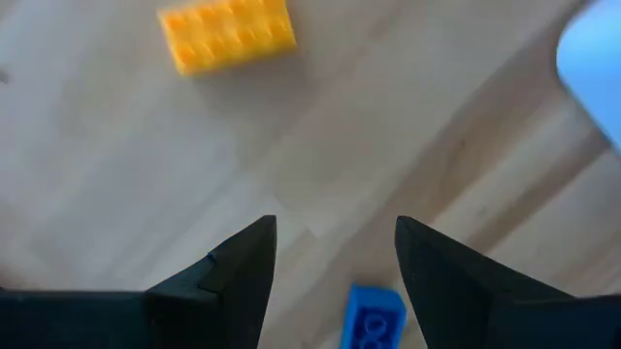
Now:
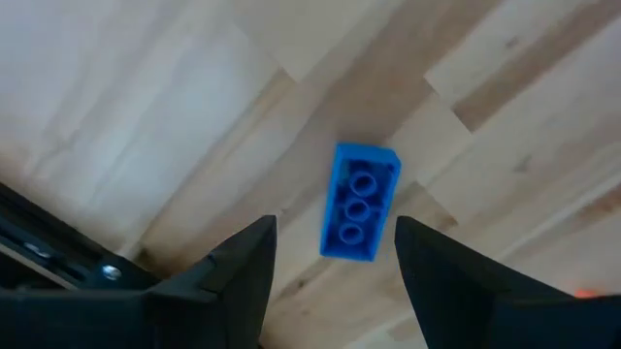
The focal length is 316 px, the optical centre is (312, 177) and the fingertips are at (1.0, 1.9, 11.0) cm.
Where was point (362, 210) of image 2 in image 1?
[375, 346]
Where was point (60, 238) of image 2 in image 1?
out of view
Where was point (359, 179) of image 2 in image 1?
[372, 321]
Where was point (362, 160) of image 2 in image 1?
[374, 307]
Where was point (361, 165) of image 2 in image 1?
[373, 309]
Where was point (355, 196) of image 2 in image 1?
[368, 334]
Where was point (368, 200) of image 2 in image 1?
[379, 338]
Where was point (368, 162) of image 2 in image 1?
[379, 308]
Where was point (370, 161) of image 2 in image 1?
[380, 307]
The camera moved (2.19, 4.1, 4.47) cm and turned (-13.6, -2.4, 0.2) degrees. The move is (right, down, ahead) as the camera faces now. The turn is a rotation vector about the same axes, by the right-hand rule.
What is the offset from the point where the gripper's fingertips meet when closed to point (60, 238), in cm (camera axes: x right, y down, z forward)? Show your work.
Match in image 1: out of view, so can't triangulate
Depth ~ 19.8 cm
Right of the camera ~ -16.1 cm
Down from the camera ~ 3.9 cm
Offset = (right, down, depth) - fingertips = (-16.1, 3.9, 19.8) - (1.0, 1.9, 11.0) = (-17.1, 2.0, 8.8) cm
Would closing now pinch that exact spot? no
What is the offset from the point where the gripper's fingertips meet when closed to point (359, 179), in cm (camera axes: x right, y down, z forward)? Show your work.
Match in image 1: (372, 321)
Lens distortion: small
Corrected for the turn = (372, 321) rotated by (13.6, 2.4, -0.2) degrees = (381, 238)
Parallax in y = 238 - 179 = 59 px
Pixels from centre = 238 - 177 = 61 px
Depth = (focal length * move down - pixels from centre * move ahead) / parallax = (316 * 4.1 - 61 * 4.47) / 59 = (1295.6 - 272.67) / 59 = 1022.93 / 59 = 17.3 cm
Right of the camera = (x - centre x) * depth / focal length = (359 - 312) * 17.3 / 316 = 2.6 cm
Down from the camera = (y - centre y) * depth / focal length = (179 - 177) * 17.3 / 316 = 0.1 cm
Offset = (right, down, depth) - fingertips = (2.6, 0.1, 17.3) - (1.0, 1.9, 11.0) = (1.6, -1.8, 6.3) cm
Would closing now pinch that exact spot? no
